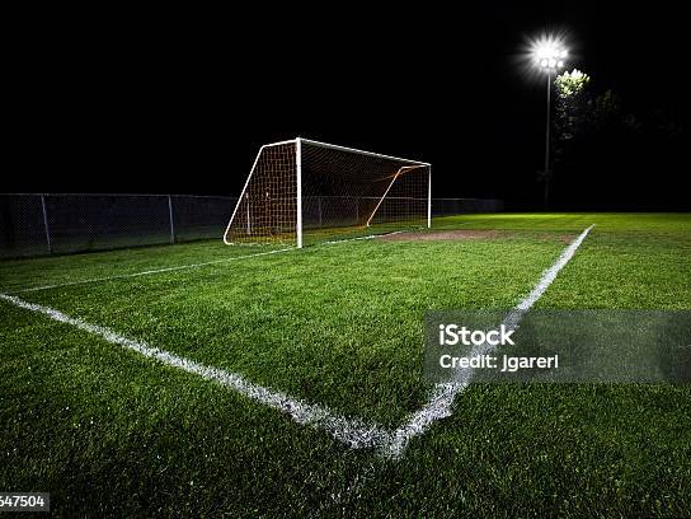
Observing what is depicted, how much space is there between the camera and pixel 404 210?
2109 cm

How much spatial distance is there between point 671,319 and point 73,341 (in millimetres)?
4618

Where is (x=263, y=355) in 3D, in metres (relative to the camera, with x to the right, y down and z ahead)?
(-0.54, 0.63, 2.67)

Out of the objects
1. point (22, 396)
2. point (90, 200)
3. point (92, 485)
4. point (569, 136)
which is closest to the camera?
point (92, 485)

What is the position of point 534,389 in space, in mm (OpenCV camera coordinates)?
(1002, 692, 2122)

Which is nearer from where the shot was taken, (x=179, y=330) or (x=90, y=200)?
(x=179, y=330)

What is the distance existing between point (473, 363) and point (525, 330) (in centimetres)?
75

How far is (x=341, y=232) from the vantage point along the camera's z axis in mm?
14031

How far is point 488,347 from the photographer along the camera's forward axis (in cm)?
275

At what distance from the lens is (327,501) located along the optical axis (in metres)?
1.39

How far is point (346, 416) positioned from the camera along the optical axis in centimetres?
191

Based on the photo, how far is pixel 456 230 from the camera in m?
13.5

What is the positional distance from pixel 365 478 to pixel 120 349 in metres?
2.14

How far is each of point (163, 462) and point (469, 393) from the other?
1.47 meters

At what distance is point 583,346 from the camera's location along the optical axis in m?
2.67

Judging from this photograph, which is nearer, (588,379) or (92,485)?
(92,485)

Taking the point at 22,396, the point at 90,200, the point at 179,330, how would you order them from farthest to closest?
the point at 90,200
the point at 179,330
the point at 22,396

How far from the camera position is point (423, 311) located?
3.64 m

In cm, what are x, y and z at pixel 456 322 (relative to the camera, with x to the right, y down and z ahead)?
(92, 52, 332)

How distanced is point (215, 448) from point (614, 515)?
58.0 inches

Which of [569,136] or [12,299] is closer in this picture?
[12,299]

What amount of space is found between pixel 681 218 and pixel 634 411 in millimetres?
24292

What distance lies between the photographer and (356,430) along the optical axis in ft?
5.91
